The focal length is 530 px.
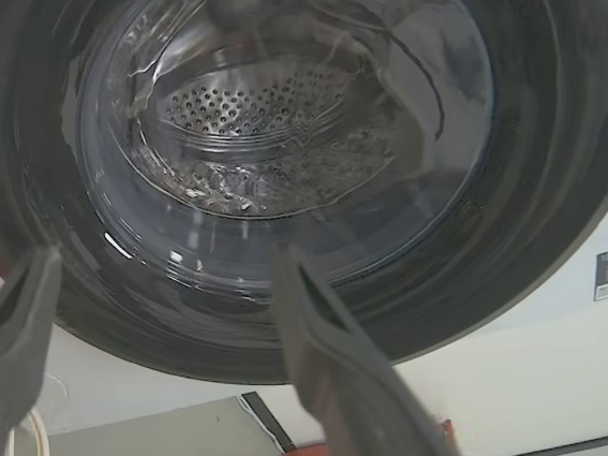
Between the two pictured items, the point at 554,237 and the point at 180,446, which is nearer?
the point at 554,237

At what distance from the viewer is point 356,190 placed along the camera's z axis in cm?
49.6

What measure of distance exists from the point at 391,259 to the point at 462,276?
60 millimetres

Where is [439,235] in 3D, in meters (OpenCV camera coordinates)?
(0.112, 0.006, 0.499)

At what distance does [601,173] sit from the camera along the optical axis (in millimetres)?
434

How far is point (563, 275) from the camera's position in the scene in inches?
21.95

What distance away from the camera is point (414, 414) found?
81mm

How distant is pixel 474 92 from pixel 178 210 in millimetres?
248

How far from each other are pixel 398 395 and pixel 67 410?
624mm

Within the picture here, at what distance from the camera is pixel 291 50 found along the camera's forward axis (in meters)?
0.397

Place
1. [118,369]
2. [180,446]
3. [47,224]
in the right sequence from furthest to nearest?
[180,446] > [118,369] > [47,224]

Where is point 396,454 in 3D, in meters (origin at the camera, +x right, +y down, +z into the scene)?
(0.012, 0.030, 0.075)

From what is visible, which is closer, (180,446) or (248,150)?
(248,150)

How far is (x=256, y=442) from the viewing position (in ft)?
5.567

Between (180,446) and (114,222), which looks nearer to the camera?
(114,222)

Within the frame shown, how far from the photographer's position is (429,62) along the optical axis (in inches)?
15.75

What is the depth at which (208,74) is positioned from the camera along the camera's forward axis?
39.8 centimetres

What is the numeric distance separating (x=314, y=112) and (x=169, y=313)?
22.8cm

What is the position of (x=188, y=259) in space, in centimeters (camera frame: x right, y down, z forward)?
(-10.7, 2.9, 48.5)

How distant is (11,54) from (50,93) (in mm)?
41

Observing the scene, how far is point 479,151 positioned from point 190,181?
0.229m

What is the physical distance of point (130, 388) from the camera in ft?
1.915

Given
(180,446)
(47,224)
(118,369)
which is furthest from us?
(180,446)
